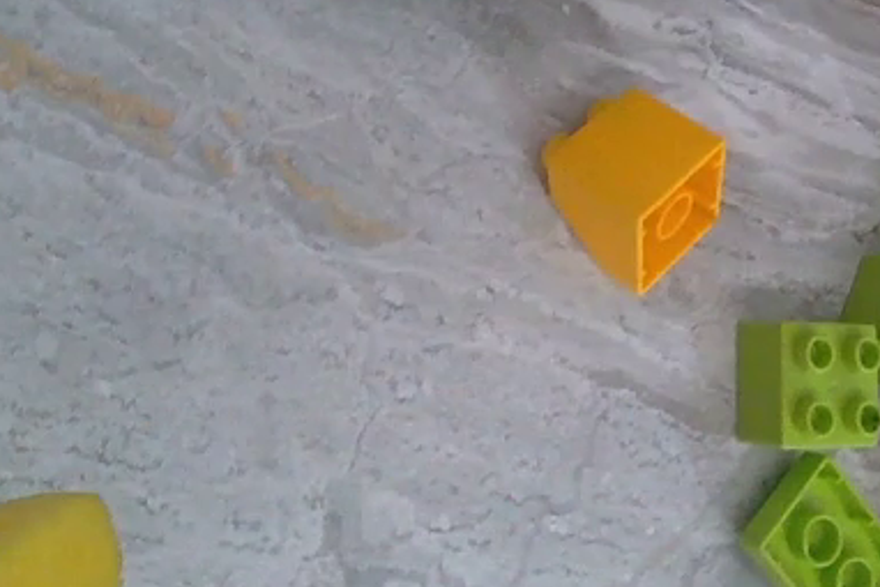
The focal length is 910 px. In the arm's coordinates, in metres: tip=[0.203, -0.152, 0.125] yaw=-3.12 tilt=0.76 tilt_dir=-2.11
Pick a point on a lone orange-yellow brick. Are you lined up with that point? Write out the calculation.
Lone orange-yellow brick: at (639, 187)
Where the gripper would land if it went straight down: (327, 451)
Offset right in the picture ≈ 0.061 m
Offset up in the picture ≈ 0.058 m
Picture right, in the arm's axes = (cos(yaw), sin(yaw)) = (cos(-3.12), sin(-3.12)) = (-1.000, -0.022)
Picture up, in the arm's axes = (-sin(yaw), cos(yaw)) = (0.022, -1.000)
Move = offset right * picture right + offset up * picture up = 0.061 * (-1.000, -0.022) + 0.058 * (0.022, -1.000) = (-0.060, -0.059) m
New position = tip + move = (0.203, -0.152) + (-0.060, -0.059) = (0.143, -0.211) m
Length of the move = sqrt((-0.060)^2 + (-0.059)^2) = 0.084 m
Lined up (within 0.02 m)? 0.084 >= 0.02, so no
